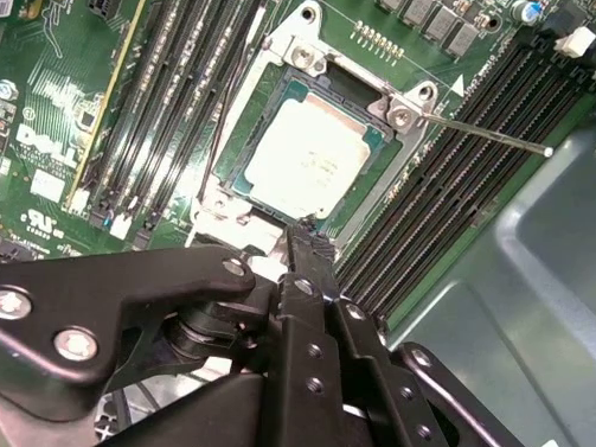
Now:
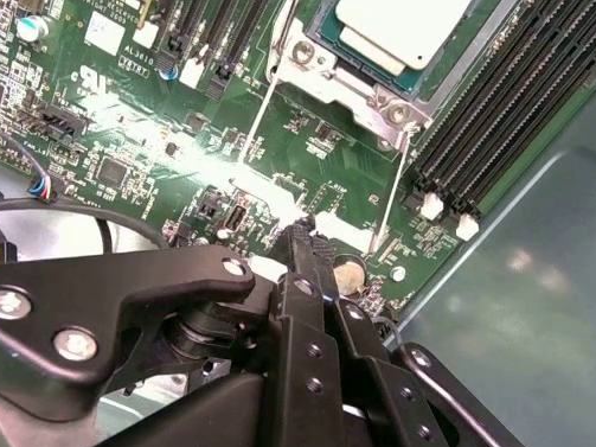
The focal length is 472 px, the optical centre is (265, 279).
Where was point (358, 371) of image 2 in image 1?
on the gripper
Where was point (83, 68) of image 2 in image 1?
[31, 211]
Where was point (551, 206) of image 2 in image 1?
[443, 332]
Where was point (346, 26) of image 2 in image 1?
[254, 186]
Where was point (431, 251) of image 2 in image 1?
hidden
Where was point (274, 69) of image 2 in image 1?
[196, 214]
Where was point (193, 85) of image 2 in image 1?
[122, 237]
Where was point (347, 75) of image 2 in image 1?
[260, 221]
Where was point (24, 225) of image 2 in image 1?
out of view
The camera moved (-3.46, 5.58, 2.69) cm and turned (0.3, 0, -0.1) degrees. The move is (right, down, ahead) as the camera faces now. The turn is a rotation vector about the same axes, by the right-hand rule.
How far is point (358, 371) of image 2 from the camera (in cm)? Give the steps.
Same point in image 1: it moves with the camera, so can't triangulate
Estimated depth ~ 10.6 cm
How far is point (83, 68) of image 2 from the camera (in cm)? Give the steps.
Same point in image 1: (31, 211)
Lens distortion: small
Without the rotation = (31, 211) rotated by (-0.3, 0, 0.1) degrees = (31, 213)
Shift in y = 213 - 68 = 145 px
Pixels from centre = 213 - 279 = -66 px
Depth = (focal length * move down - pixels from centre * move ahead) / shift = (472 * 5.58 - (-66) * 2.69) / 145 = (2633.76 - (-177.54)) / 145 = 2811.3 / 145 = 19.4 cm
